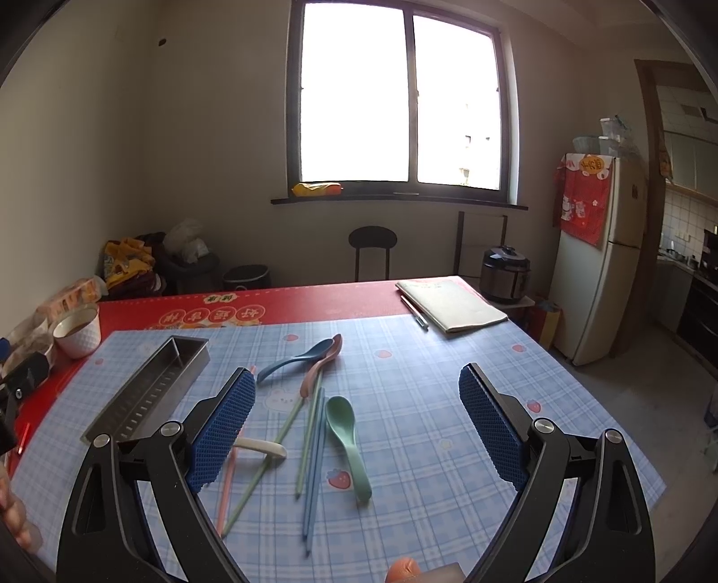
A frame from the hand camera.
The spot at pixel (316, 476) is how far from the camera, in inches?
10.1 in, roughly.

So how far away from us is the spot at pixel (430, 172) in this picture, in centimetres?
Close to 150.5 cm.

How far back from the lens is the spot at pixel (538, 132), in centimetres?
Depth: 127.4 cm.

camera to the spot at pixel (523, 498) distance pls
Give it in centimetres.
Estimated at 4.1 cm.

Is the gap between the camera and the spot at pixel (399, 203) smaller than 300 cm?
Yep.

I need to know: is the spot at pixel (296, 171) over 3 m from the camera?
Nope.

